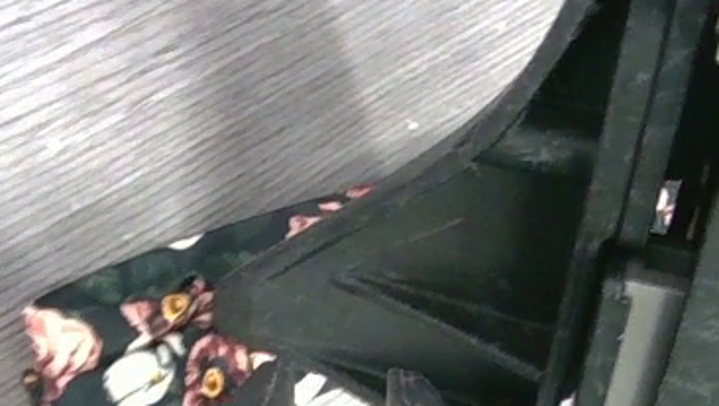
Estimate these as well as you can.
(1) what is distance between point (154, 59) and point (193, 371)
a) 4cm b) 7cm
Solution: b
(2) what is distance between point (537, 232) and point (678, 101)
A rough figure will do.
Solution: 4cm
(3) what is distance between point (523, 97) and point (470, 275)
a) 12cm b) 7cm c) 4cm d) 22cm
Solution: c
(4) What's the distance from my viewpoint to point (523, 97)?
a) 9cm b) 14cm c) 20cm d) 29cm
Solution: b
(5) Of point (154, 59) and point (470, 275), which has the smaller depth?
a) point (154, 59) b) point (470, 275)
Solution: b
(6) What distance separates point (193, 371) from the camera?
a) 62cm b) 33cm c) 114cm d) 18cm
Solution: d
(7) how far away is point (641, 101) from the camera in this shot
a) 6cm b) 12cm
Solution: b
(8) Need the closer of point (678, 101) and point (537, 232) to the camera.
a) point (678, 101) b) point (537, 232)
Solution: a
